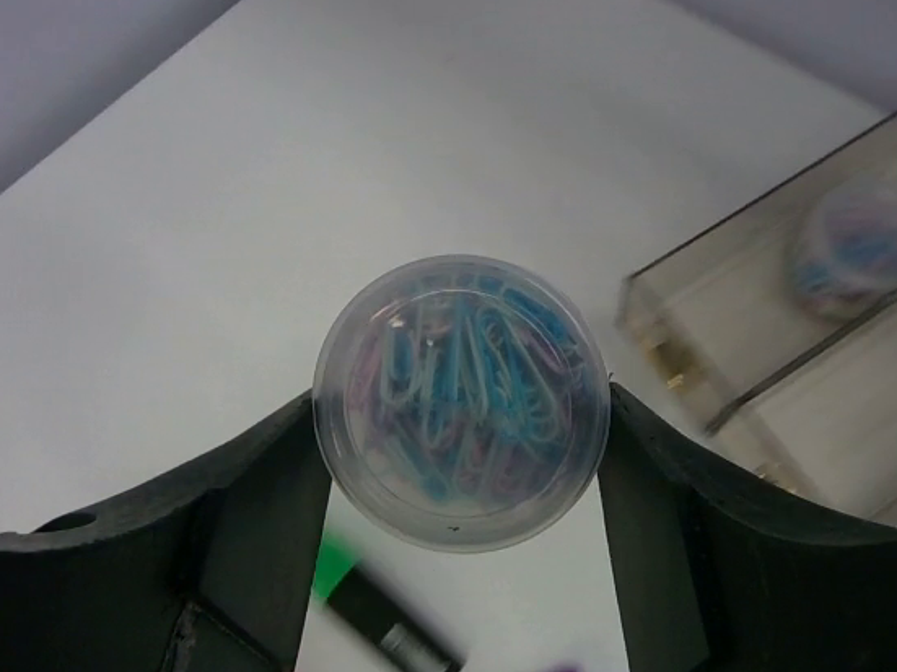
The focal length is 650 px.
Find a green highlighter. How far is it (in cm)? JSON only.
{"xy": [342, 586], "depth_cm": 31.8}
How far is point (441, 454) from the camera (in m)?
0.13
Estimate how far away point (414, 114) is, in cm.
44.6
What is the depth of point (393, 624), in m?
0.31
